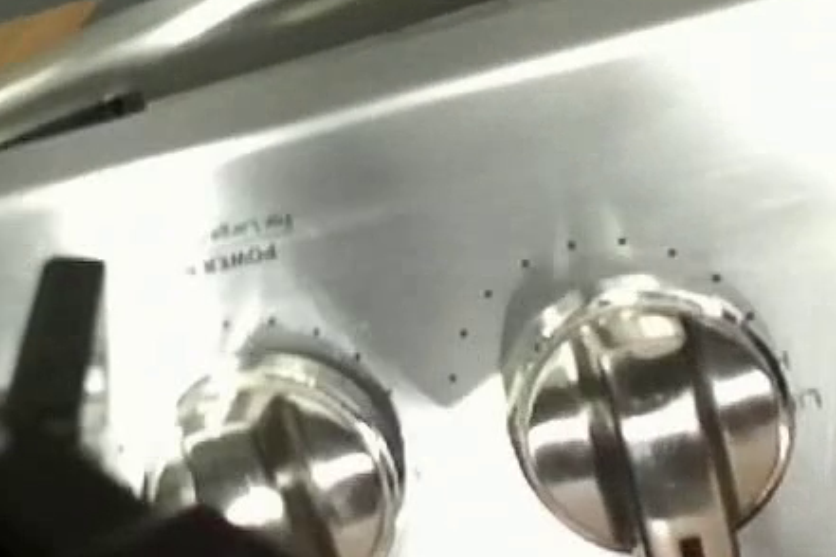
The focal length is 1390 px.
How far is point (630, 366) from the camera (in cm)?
24.1
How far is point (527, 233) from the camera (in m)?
0.267
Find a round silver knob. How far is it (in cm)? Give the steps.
Position in the image: (653, 402)
Endpoints: (525, 359), (777, 482)
Span in the image = sqrt((777 - 525)**2 + (482 - 359)**2) = 280 px
Actual span ~ 4.8 cm
Depth = focal length * actual span / span in the image = 1390 * 4.8 / 280 = 23.8 cm
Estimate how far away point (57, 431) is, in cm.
12.4
